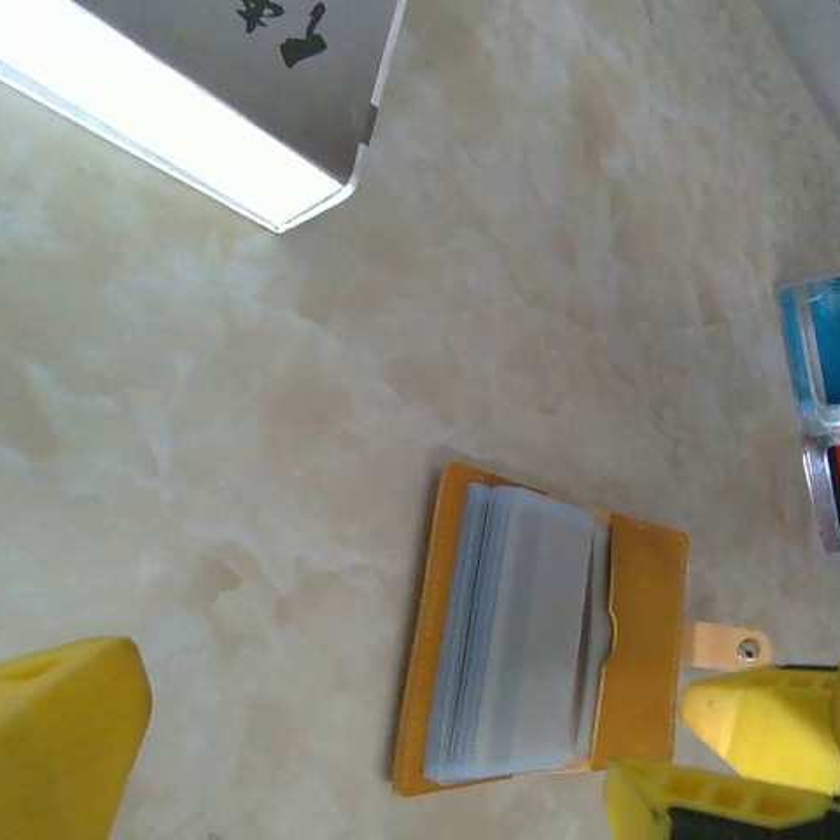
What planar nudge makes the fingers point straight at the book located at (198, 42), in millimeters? left: 62mm / up: 81mm
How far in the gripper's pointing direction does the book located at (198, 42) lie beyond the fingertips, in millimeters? 95mm
